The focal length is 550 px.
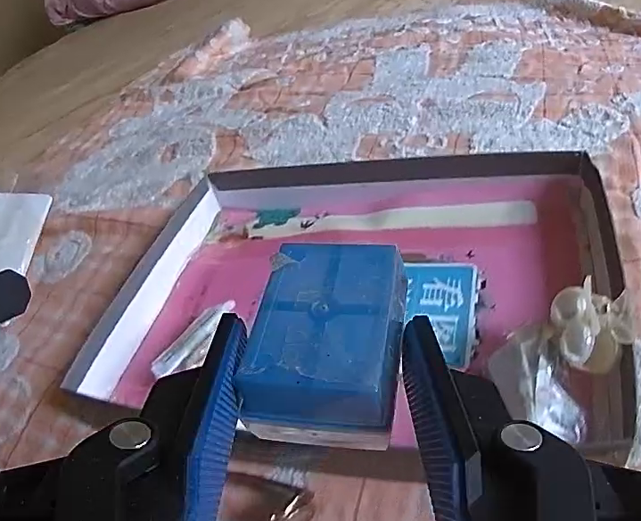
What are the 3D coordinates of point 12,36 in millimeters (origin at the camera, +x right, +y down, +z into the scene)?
(-1510, -1043, 2192)

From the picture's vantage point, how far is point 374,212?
1.339 feet

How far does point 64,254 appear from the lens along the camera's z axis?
1.574 feet

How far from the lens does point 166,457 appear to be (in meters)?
0.080

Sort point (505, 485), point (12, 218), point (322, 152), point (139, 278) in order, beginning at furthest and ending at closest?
point (322, 152) > point (139, 278) > point (12, 218) > point (505, 485)

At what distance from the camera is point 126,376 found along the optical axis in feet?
1.125

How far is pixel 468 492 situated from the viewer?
7.5cm

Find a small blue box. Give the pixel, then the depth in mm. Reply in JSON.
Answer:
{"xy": [330, 334], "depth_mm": 111}

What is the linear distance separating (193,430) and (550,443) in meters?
0.056

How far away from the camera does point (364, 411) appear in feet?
0.348

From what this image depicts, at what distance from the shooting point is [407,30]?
0.688m

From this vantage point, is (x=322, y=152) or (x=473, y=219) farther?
(x=322, y=152)

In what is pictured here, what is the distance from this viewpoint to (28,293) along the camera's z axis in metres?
0.201

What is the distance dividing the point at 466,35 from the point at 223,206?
1.324 ft

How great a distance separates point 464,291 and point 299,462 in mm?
142

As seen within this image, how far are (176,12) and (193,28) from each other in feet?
0.886

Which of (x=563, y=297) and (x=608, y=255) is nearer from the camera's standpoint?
(x=563, y=297)

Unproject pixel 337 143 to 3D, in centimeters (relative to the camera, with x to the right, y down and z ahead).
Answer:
(1.6, -11.0, 50.7)
